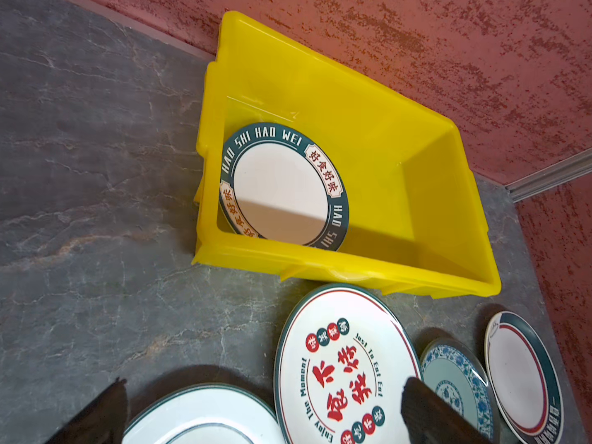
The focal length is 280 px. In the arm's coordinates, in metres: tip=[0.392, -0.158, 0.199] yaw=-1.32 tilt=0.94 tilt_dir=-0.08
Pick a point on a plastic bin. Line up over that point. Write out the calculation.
Plastic bin: at (415, 247)
Spot straight below the gripper: (178, 378)
Gap right in the picture ≈ 0.334 m
Gap up in the picture ≈ 0.163 m
Picture right, in the arm's axes = (cos(yaw), sin(yaw)) = (cos(-1.32), sin(-1.32)) = (0.248, -0.969)
Picture up, in the arm's axes = (-sin(yaw), cos(yaw)) = (0.969, 0.248)
Move = gap right * picture right + gap up * picture up = 0.334 * (0.248, -0.969) + 0.163 * (0.969, 0.248) = (0.241, -0.283) m
Goal = tip + move = (0.392, -0.158) + (0.241, -0.283) = (0.633, -0.441) m
Length of the move = sqrt(0.241^2 + (-0.283)^2) = 0.372 m
Lined up to begin with (within 0.02 m)? 0.372 >= 0.02, so no
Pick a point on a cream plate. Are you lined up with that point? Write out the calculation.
Cream plate: at (347, 360)
Spot straight below the gripper: (178, 378)
Gap right in the picture ≈ 0.186 m
Gap up in the picture ≈ 0.013 m
Picture right, in the arm's axes = (cos(yaw), sin(yaw)) = (cos(-1.32), sin(-1.32)) = (0.248, -0.969)
Picture up, in the arm's axes = (-sin(yaw), cos(yaw)) = (0.969, 0.248)
Move = gap right * picture right + gap up * picture up = 0.186 * (0.248, -0.969) + 0.013 * (0.969, 0.248) = (0.059, -0.177) m
Goal = tip + move = (0.392, -0.158) + (0.059, -0.177) = (0.451, -0.335) m
Length of the move = sqrt(0.059^2 + (-0.177)^2) = 0.187 m
Lined up (within 0.02 m)? 0.187 >= 0.02, so no
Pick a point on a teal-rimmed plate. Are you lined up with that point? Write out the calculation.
Teal-rimmed plate: at (451, 369)
Spot straight below the gripper: (178, 378)
Gap right in the picture ≈ 0.371 m
Gap up in the picture ≈ 0.002 m
Picture right, in the arm's axes = (cos(yaw), sin(yaw)) = (cos(-1.32), sin(-1.32)) = (0.248, -0.969)
Picture up, in the arm's axes = (-sin(yaw), cos(yaw)) = (0.969, 0.248)
Move = gap right * picture right + gap up * picture up = 0.371 * (0.248, -0.969) + 0.002 * (0.969, 0.248) = (0.094, -0.359) m
Goal = tip + move = (0.392, -0.158) + (0.094, -0.359) = (0.486, -0.517) m
Length of the move = sqrt(0.094^2 + (-0.359)^2) = 0.371 m
Lined up (within 0.02 m)? 0.371 >= 0.02, so no
